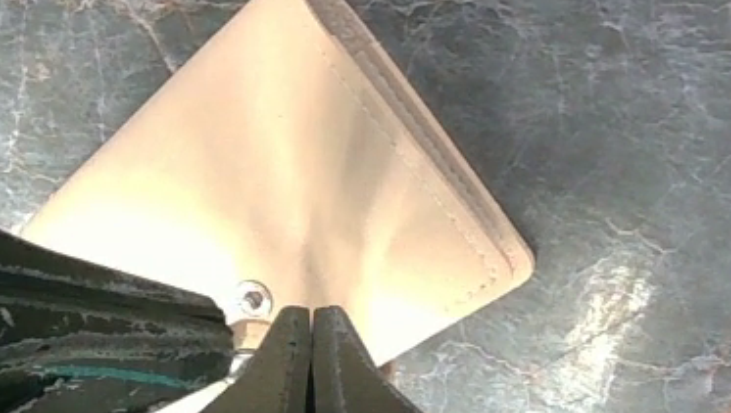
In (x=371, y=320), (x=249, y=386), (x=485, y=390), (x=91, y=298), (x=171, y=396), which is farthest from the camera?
(x=485, y=390)

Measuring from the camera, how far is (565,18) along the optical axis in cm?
15.9

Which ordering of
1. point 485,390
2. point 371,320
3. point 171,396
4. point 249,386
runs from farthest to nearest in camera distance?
point 485,390 > point 371,320 > point 171,396 > point 249,386

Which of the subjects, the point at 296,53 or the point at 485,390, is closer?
the point at 296,53

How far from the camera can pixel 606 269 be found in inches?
6.85

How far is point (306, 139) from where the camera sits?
0.16 metres

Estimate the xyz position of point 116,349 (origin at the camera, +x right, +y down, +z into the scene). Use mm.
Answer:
(-38, 22, 125)

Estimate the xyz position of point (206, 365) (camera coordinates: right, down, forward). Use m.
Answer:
(-0.028, 0.028, 0.147)

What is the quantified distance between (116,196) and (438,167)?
2.77 inches

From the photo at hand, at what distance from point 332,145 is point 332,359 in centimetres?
5.8

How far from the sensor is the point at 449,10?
0.544ft

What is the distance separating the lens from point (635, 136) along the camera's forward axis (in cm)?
16.3

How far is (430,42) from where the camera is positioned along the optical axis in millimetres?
169

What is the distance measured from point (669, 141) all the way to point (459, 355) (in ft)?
0.22

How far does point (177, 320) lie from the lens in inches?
5.56

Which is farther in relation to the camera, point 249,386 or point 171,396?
point 171,396

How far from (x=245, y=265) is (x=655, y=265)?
3.24 inches

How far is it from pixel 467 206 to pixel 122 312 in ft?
0.22

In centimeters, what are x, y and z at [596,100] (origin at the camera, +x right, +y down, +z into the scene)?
(4.3, -2.0, 16.3)

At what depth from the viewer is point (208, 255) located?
0.580 ft

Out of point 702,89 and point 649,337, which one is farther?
point 649,337

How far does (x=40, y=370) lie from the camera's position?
121 mm

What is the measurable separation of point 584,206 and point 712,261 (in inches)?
1.02
